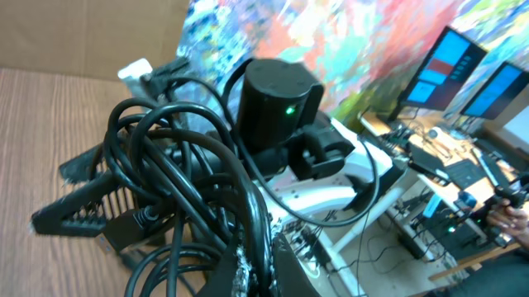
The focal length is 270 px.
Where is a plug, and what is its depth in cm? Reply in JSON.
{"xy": [126, 229], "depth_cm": 18.1}
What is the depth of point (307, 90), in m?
0.223
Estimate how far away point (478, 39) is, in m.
1.431
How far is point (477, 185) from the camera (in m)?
1.235
